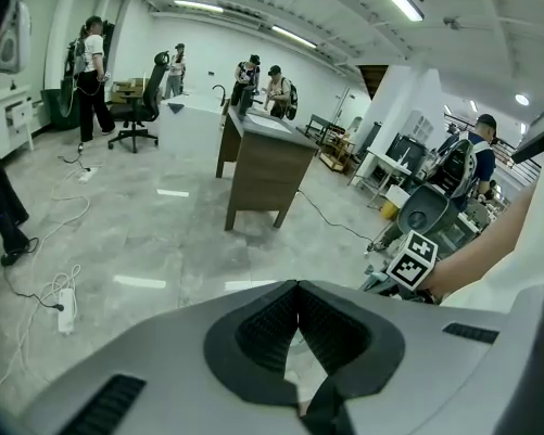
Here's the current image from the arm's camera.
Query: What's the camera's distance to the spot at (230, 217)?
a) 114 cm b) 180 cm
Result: a) 114 cm
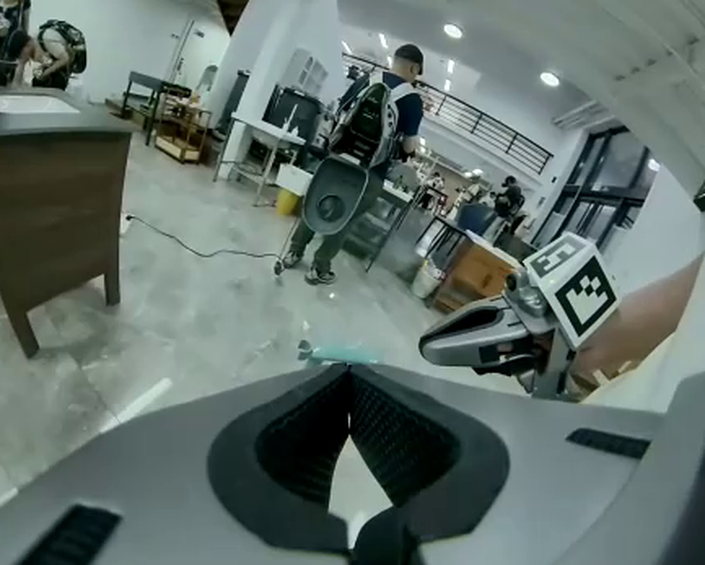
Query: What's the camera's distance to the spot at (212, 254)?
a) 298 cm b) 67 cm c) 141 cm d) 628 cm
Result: c) 141 cm
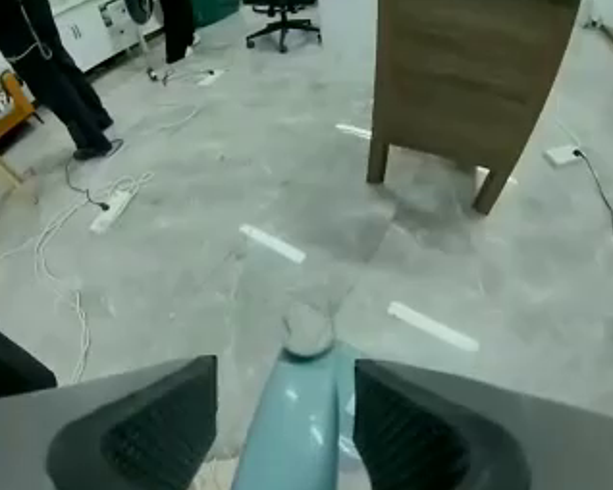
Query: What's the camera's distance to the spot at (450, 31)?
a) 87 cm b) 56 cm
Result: b) 56 cm
